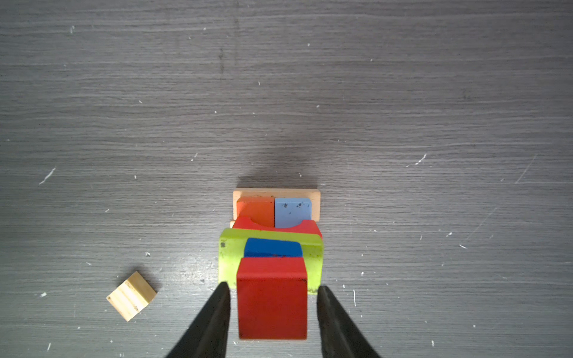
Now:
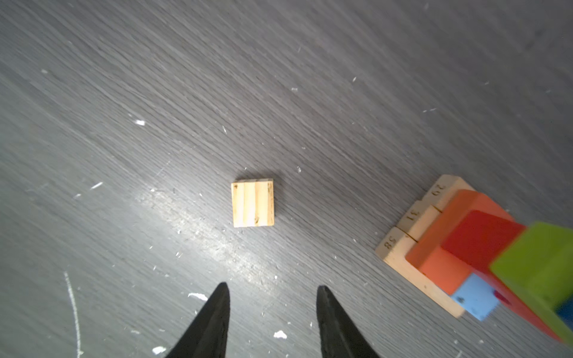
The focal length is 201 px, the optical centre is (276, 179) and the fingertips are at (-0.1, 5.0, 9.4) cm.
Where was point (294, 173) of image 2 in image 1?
[146, 258]
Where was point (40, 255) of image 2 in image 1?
out of view
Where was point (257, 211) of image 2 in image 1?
[132, 303]
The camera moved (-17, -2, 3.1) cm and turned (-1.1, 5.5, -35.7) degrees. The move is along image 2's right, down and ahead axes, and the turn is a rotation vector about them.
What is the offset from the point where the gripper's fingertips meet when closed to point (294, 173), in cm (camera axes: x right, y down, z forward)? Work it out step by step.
Same point in image 1: (146, 258)
Lens distortion: small
Without the rotation = (146, 258) rotated by (1.1, -5.5, 35.7) degrees = (95, 157)
Shift in x = 95 - 294 = -199 px
Pixels from centre = 95 - 276 = -181 px
Depth = (focal length × move right - pixels from centre × move ahead) / shift = (201 × (-17) - (-181) × 3.1) / (-199) = (-3417 - (-561.1)) / (-199) = -2855.9 / (-199) = 14.4 cm
Right of the camera = (x - centre x) × depth / focal length = (294 - 276) × 14.4 / 201 = 1.3 cm
Down from the camera = (y - centre y) × depth / focal length = (173 - 179) × 14.4 / 201 = -0.4 cm
Offset = (right, down, depth) - fingertips = (1.3, -0.4, 14.4) - (-0.1, 5.0, 9.4) = (1.4, -5.4, 5.0) cm
Would closing now pinch that exact spot? no
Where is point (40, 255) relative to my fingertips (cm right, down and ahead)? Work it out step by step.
Same point in image 1: out of view, so can't triangulate
Depth ≈ 16.2 cm
Right of the camera ≈ -19.1 cm
Down from the camera ≈ 5.8 cm
Offset = (right, down, depth) - fingertips = (-19.1, 5.8, 16.2) - (-0.1, 5.0, 9.4) = (-19.0, 0.8, 6.8) cm
Would closing now pinch that exact spot? no
